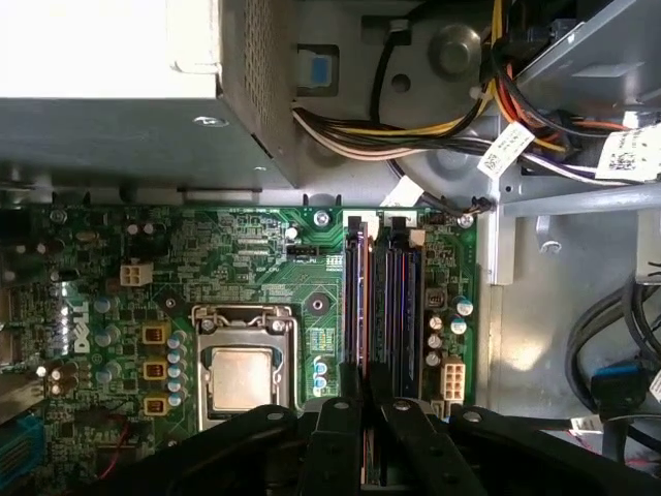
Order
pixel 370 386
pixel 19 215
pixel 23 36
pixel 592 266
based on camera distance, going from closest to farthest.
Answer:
pixel 23 36 < pixel 370 386 < pixel 19 215 < pixel 592 266

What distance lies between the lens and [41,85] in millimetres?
62

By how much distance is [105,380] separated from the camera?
0.670 feet

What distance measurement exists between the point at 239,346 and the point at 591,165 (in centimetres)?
19.2

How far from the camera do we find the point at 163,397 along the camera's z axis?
0.205 m

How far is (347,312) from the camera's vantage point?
17.9 centimetres

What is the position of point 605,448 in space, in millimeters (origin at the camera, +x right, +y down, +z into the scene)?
(129, 93, 190)

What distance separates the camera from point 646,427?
0.215 m

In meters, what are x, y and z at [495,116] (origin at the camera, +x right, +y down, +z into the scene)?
(0.084, -0.070, 0.208)

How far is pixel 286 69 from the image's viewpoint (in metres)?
0.164

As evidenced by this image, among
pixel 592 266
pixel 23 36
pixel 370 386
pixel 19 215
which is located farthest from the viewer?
pixel 592 266

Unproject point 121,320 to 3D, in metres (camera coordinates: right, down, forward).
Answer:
(-0.107, 0.035, 0.207)

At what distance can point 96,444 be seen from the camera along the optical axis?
211 millimetres

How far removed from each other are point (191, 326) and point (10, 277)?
0.089 metres

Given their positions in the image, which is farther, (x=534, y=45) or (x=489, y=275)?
(x=489, y=275)

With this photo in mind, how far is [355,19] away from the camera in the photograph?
0.683ft

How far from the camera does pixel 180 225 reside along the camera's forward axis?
0.671 ft

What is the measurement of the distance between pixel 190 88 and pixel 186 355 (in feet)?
0.559

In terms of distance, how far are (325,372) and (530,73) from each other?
161 mm

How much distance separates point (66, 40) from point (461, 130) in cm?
17.6

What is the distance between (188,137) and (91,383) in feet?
0.581

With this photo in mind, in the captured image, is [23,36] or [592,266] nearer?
[23,36]

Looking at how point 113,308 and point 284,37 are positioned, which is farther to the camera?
point 113,308
